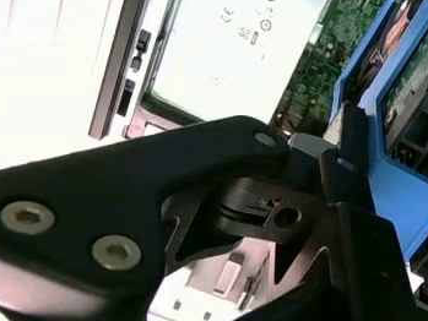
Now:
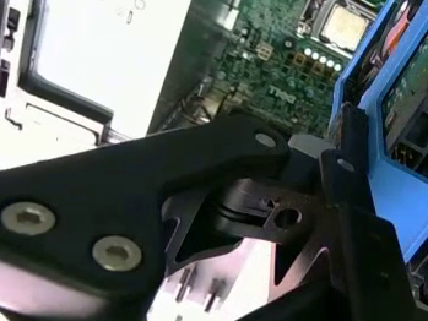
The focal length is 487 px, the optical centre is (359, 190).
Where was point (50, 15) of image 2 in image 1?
[174, 35]
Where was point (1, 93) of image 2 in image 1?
[122, 112]
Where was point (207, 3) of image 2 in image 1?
hidden
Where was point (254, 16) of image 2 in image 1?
[339, 31]
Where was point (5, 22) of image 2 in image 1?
[135, 44]
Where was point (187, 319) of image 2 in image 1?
out of view
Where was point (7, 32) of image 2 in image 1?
[136, 53]
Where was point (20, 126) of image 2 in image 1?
hidden
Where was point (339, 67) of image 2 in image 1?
hidden
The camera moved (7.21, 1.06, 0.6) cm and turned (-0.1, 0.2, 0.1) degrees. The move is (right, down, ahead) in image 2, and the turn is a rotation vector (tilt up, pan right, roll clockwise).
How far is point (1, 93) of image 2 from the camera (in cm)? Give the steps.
In image 1: (122, 112)
Lens distortion: too large to triangulate
Depth by eye ≈ 30.1 cm
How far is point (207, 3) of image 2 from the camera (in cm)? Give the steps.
In image 1: hidden, so can't triangulate
Depth by eye ≈ 33.3 cm
